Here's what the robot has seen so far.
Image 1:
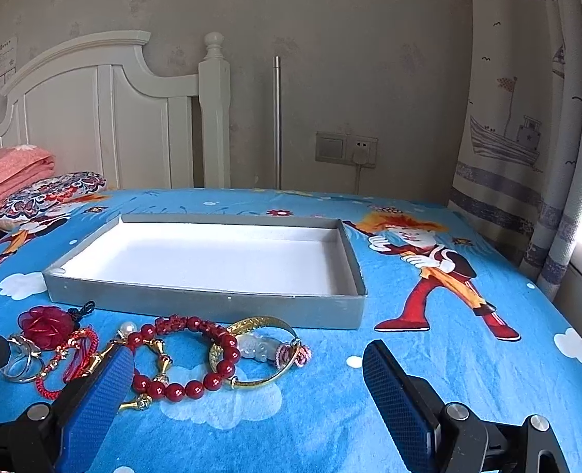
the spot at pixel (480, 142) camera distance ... 538 millimetres
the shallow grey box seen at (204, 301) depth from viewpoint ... 233 millimetres
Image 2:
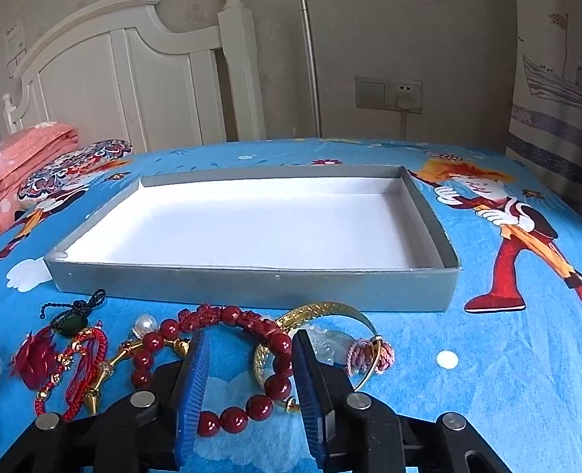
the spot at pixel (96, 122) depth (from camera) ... 1015 millimetres
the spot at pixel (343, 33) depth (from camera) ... 700 millimetres
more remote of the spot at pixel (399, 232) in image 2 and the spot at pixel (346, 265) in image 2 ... The spot at pixel (399, 232) in image 2
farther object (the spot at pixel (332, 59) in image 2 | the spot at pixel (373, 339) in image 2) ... The spot at pixel (332, 59) in image 2
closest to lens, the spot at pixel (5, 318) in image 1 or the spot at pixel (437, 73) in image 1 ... The spot at pixel (5, 318) in image 1
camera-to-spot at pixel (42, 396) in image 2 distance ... 122 millimetres
